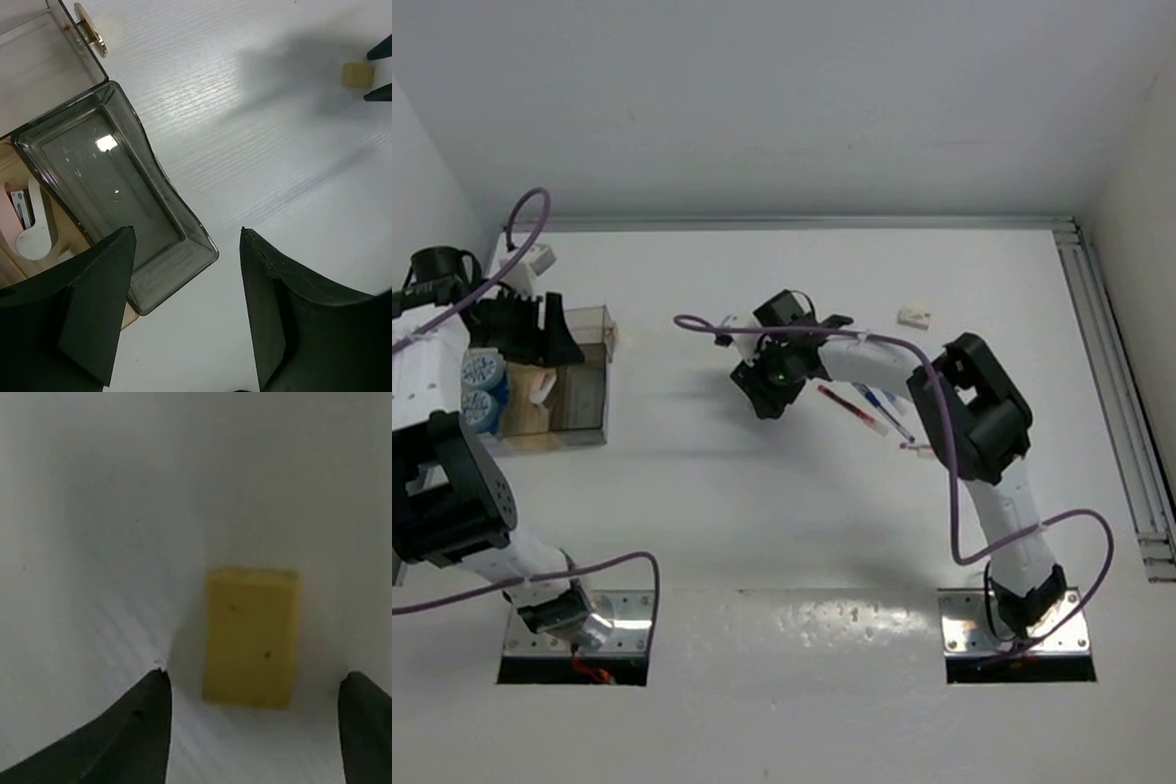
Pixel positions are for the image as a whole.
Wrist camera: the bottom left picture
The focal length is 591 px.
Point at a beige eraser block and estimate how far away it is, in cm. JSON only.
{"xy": [252, 636], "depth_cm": 13.8}
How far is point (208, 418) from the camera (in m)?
0.134
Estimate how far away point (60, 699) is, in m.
0.159
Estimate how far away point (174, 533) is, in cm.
14.3
